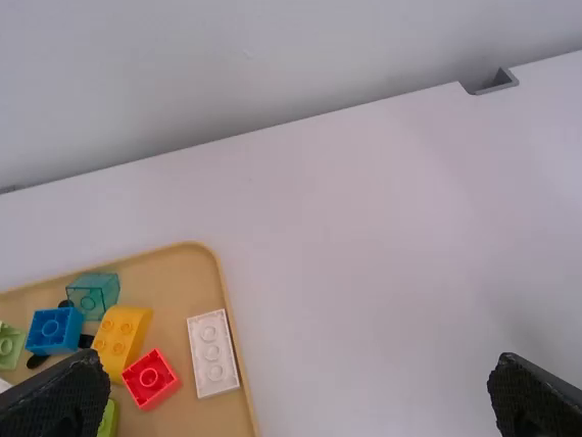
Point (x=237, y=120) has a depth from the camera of 47.5 cm.
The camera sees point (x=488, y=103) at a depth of 46.2 cm.
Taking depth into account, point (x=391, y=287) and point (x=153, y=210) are 24.6 cm apart.
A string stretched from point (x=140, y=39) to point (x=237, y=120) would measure 13.8 cm.
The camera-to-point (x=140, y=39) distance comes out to 37.0 cm.
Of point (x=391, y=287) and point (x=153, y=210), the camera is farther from point (x=153, y=210).
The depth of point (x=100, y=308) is 33.6 cm.
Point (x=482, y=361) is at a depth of 30.9 cm.
